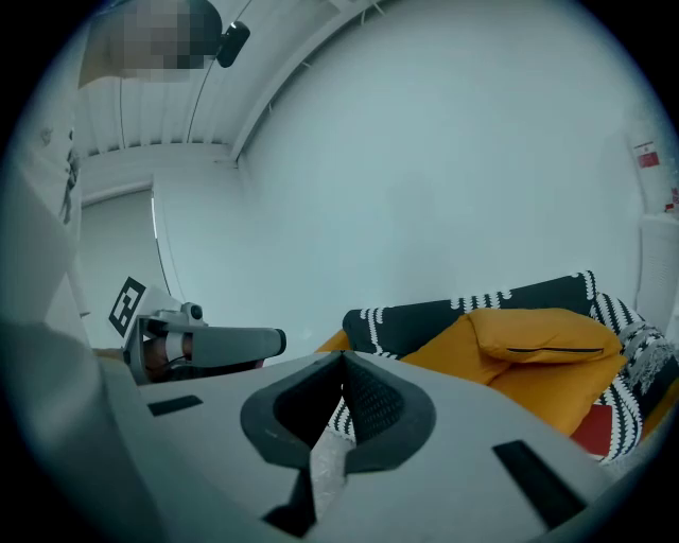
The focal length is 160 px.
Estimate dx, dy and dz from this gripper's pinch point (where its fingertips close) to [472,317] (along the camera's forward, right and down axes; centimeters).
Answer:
(48.7, 60.0, 15.1)

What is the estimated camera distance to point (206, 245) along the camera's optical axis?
4.175 feet

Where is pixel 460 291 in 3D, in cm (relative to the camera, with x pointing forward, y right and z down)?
(73.7, 63.5, 9.8)

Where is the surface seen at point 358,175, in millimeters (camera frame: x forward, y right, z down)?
(914, 103, -611)

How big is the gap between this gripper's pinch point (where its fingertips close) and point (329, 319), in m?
1.361

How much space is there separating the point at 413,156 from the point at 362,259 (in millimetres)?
684

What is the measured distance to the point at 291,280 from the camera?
1605mm

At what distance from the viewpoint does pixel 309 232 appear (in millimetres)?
1276

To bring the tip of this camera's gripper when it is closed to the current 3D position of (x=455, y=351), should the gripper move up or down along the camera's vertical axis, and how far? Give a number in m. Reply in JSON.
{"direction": "down", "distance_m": 0.272}

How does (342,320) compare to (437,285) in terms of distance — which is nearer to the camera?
(437,285)

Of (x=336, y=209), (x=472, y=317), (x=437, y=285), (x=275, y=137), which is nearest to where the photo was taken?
(x=472, y=317)

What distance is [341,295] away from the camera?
125.1 centimetres

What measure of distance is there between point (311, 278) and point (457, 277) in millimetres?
1105

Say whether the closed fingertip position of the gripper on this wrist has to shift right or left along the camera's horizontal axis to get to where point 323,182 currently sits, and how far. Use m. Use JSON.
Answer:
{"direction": "left", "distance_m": 0.129}

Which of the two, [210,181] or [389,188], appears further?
[210,181]

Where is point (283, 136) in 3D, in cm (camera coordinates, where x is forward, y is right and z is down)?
(118.6, -54.3, -128.2)

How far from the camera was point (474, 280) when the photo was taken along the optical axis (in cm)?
68.1

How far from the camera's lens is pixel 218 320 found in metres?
1.222

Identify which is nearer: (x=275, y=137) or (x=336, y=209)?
(x=336, y=209)

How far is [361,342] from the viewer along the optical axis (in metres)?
1.106

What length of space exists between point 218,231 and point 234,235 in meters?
0.182

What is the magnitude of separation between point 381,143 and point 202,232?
1713 mm

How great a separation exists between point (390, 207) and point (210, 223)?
5.550 feet

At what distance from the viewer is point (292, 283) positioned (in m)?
1.607

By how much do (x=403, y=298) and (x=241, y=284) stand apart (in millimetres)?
1479

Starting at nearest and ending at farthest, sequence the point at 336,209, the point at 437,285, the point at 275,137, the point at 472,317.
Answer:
the point at 472,317, the point at 437,285, the point at 336,209, the point at 275,137

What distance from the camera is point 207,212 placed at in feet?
4.317
